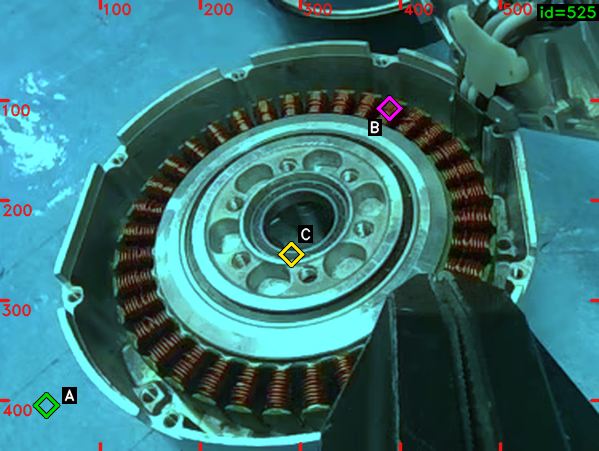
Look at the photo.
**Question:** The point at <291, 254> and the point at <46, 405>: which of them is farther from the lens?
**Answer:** Looking at the point at <291, 254> and the point at <46, 405>, the one further back is the point at <46, 405>.

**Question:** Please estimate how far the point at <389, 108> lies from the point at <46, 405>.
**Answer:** A straight line from the point at <389, 108> to the point at <46, 405> would be 106 mm long.

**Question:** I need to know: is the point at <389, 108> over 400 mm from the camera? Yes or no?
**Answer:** No.

